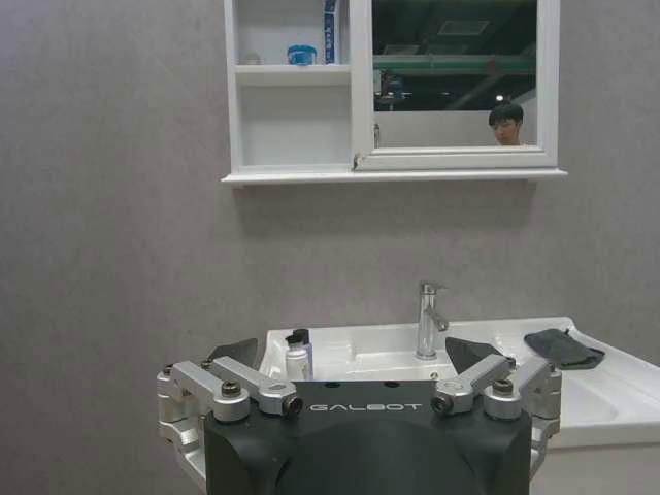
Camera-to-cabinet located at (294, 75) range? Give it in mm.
935 mm
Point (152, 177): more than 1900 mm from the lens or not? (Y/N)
N
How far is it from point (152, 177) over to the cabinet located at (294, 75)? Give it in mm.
428 mm
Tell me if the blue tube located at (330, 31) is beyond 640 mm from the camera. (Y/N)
Y
